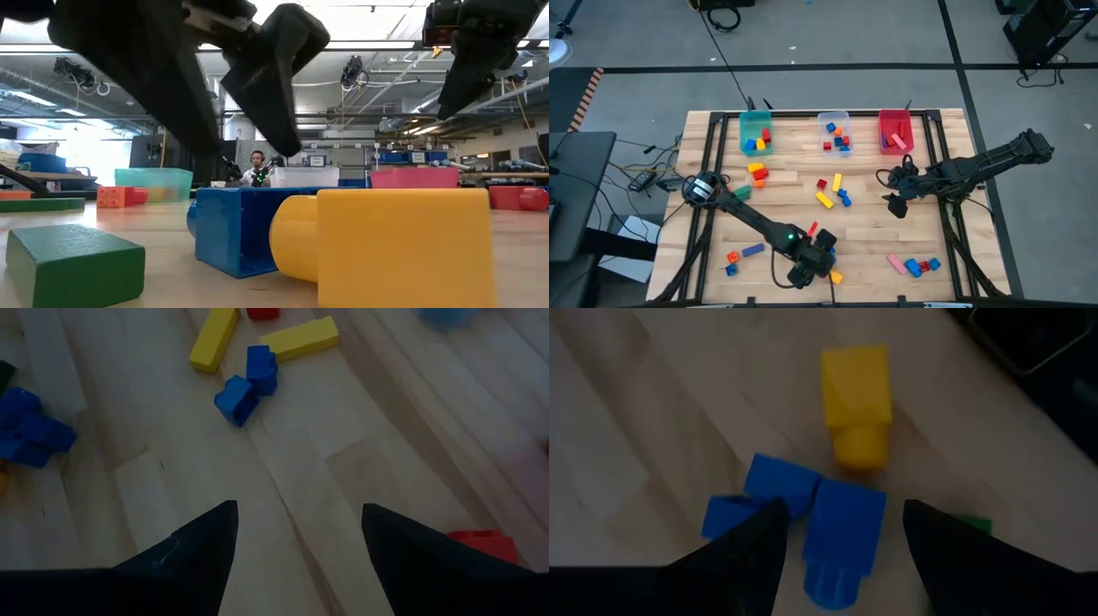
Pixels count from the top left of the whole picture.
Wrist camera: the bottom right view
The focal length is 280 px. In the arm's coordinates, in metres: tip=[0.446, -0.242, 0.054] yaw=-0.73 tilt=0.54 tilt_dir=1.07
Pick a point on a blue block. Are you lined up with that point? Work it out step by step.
Blue block: at (844, 532)
Spot straight below the gripper: (852, 512)
Offset right in the picture: about -0.003 m
Offset up in the picture: about -0.008 m
Picture right, in the arm's axes = (cos(yaw), sin(yaw)) = (cos(-0.73), sin(-0.73)) = (0.745, -0.667)
Picture up, in the arm's axes = (-sin(yaw), cos(yaw)) = (0.667, 0.745)
Move = offset right * picture right + offset up * picture up = -0.003 * (0.745, -0.667) + (-0.008) * (0.667, 0.745) = (-0.008, -0.004) m
Goal = tip + move = (0.446, -0.242) + (-0.008, -0.004) = (0.438, -0.246) m
Distance to move = sqrt((-0.008)^2 + (-0.004)^2) = 0.009 m
Lined up (within 0.02 m)? 0.009 < 0.02, so yes
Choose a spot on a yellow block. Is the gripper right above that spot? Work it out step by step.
Yellow block: at (855, 398)
Spot straight below the gripper: (852, 512)
Offset right in the picture: about 0.003 m
Offset up in the picture: about 0.051 m
Picture right, in the arm's axes = (cos(yaw), sin(yaw)) = (cos(-0.73), sin(-0.73)) = (0.745, -0.667)
Picture up, in the arm's axes = (-sin(yaw), cos(yaw)) = (0.667, 0.745)
Move = offset right * picture right + offset up * picture up = 0.003 * (0.745, -0.667) + 0.051 * (0.667, 0.745) = (0.036, 0.036) m
Goal = tip + move = (0.446, -0.242) + (0.036, 0.036) = (0.482, -0.206) m
Distance to move = sqrt(0.036^2 + 0.036^2) = 0.051 m
Lined up (within 0.02 m)? 0.051 >= 0.02, so no
